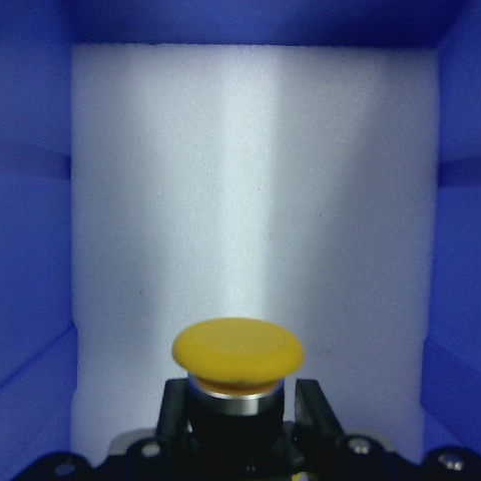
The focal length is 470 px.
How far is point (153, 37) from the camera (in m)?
0.216
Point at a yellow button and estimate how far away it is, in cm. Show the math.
Position in the image: (232, 355)
Edges: (173, 354), (303, 354)
Size in pixels = 303 - 173 = 130 px
True size ~ 4.2 cm
Distance from the camera = focal length * true size / size in pixels = 470 * 4.2 / 130 = 15.2 cm
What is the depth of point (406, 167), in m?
0.218
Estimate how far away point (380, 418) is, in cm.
22.8
